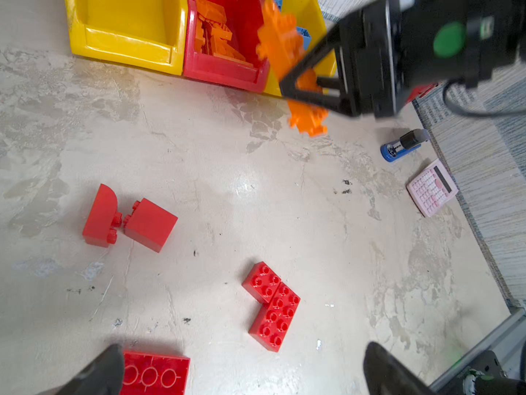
> To land on the red lego at [155, 375], should the yellow bin at [136, 39] move up or down on screen?
down
> Would the gripper's fingertips need to travel 8 cm or less in a straight line to reach the glossy red brick at [270, 326]? Return a boolean.
false
> Where the yellow bin at [136, 39] is the reference, is the glossy red brick at [270, 326] right or left of it in the photo?
right
